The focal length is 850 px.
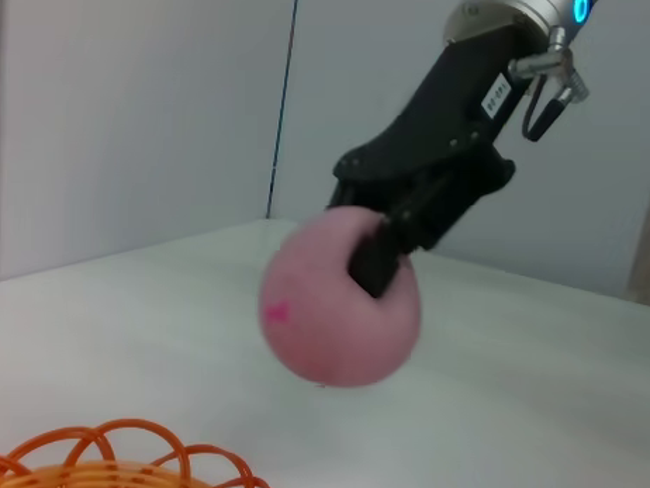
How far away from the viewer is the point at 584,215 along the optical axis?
2.597ft

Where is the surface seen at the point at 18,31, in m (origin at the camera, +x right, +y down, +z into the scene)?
(-0.195, -0.136, 0.556)

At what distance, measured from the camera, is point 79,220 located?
643 millimetres

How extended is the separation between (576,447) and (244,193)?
467mm

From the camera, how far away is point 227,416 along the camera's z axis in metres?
0.433

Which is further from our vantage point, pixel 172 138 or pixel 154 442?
pixel 172 138

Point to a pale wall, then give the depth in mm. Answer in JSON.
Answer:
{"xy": [130, 92], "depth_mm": 661}

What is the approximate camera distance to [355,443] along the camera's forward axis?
0.424m

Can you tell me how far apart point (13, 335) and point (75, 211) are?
15.6 centimetres

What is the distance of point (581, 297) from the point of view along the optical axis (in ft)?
2.463

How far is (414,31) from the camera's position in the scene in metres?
0.811

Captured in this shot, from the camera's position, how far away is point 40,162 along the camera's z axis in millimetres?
597

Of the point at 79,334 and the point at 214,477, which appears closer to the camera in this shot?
the point at 214,477

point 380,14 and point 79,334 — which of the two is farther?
point 380,14

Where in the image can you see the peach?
(339, 301)

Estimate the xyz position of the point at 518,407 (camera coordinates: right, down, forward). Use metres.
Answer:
(0.112, 0.095, 0.497)

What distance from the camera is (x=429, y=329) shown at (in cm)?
61.1

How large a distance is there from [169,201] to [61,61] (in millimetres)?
175

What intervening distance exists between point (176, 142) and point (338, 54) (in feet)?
0.670
